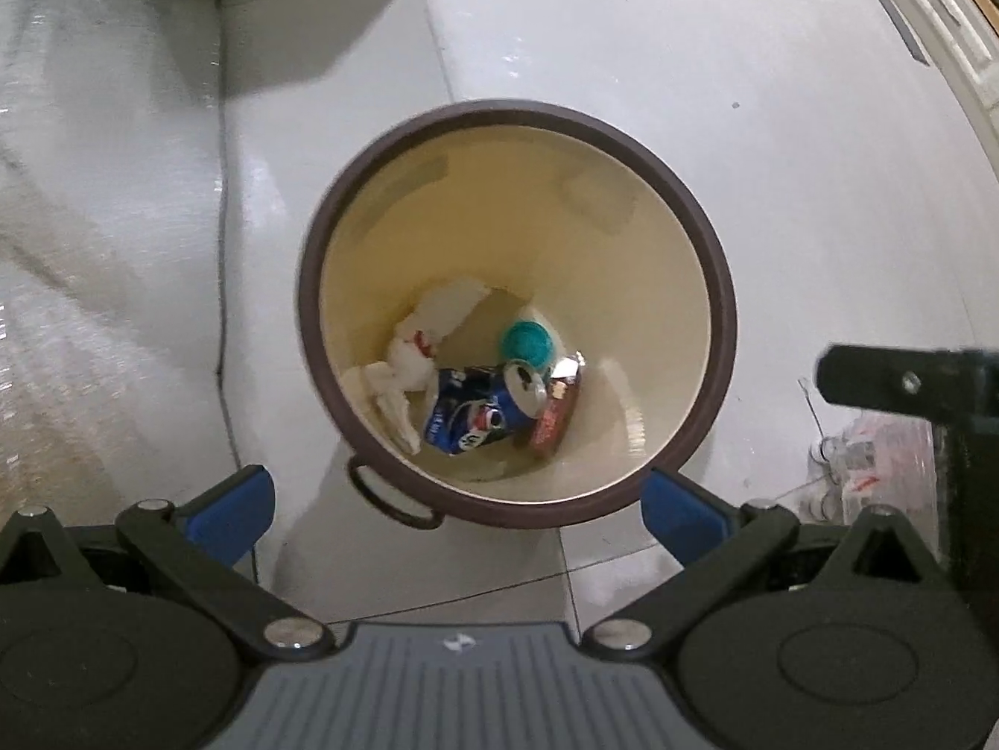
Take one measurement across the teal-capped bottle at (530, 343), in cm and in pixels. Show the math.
Physical span ≈ 5.6 cm
Endpoints: (502, 334), (556, 353)
Span in pixels = √((556 - 502)² + (353 - 334)²) = 57 px
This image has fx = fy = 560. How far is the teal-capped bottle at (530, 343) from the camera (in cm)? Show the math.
Depth = focal length · physical span / span in pixels = 560 · 5.6 / 57 = 55.0 cm
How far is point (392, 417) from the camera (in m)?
0.488
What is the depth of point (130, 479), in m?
0.268
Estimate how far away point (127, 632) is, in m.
0.053
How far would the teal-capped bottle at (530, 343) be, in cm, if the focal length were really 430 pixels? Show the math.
Depth = focal length · physical span / span in pixels = 430 · 5.6 / 57 = 42.2 cm
